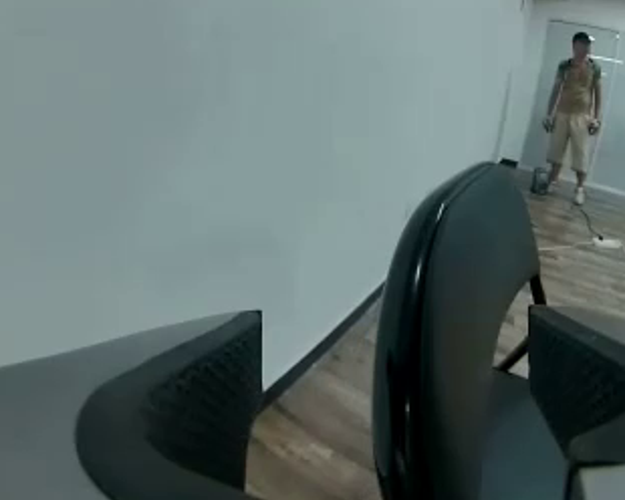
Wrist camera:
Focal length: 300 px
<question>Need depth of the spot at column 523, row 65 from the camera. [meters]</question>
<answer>The camera is 2.572 meters from the spot at column 523, row 65.</answer>
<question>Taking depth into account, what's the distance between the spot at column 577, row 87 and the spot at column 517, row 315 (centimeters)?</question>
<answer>Around 235.9 centimeters.</answer>
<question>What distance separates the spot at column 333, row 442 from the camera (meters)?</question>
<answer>0.834 meters.</answer>
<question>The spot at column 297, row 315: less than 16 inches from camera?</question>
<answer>Nope</answer>
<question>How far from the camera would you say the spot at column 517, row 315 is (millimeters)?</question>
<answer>1125 millimeters or so.</answer>
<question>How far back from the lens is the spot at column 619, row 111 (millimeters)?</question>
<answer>Somewhere near 2026 millimeters.</answer>
